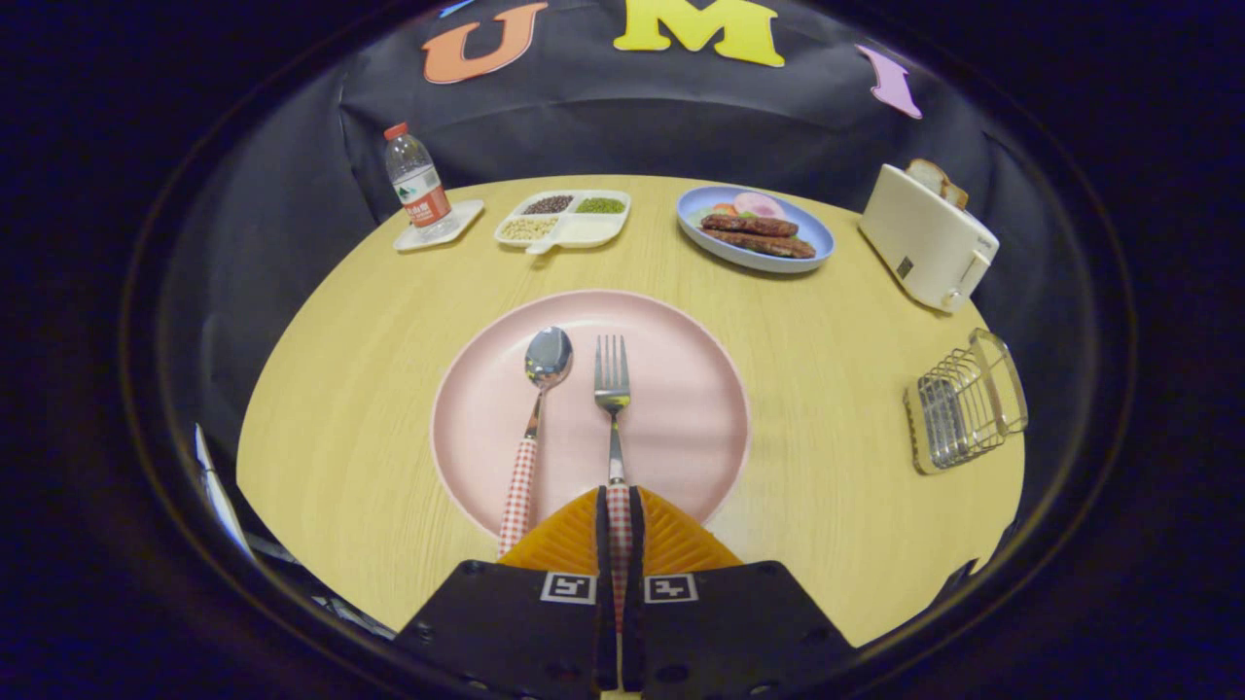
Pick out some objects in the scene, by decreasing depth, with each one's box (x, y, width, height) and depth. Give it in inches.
white divided plate: [393, 199, 91, 52], 15.0 in
blue plate: [677, 186, 158, 87], 13.5 in
white divided plate: [494, 190, 137, 65], 12.9 in
grilled sausage: [701, 214, 98, 23], 11.6 in
grilled sausage: [701, 228, 115, 31], 10.9 in
plastic water bottle: [384, 122, 72, 118], 10.0 in
spoon with checkered handle: [498, 327, 75, 231], 8.3 in
pink plate: [431, 291, 320, 244], 7.5 in

